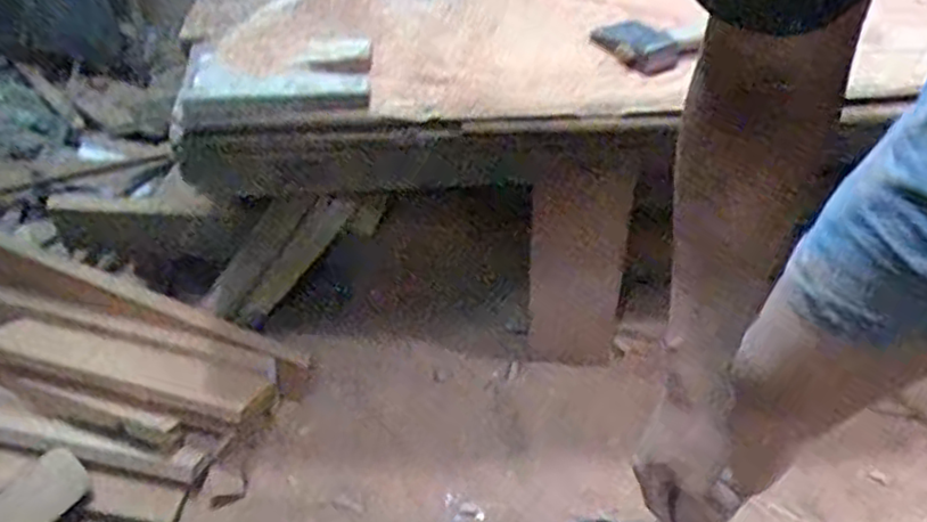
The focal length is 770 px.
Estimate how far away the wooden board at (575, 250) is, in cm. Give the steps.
Edge pixels: (587, 166), (559, 361)
Actual span ≈ 29.9 cm
Span in pixels = √((587 − 559)² + (361 − 166)²) = 197 px
Depth = focal length × actual span / span in pixels = 770 × 29.9 / 197 = 116.9 cm
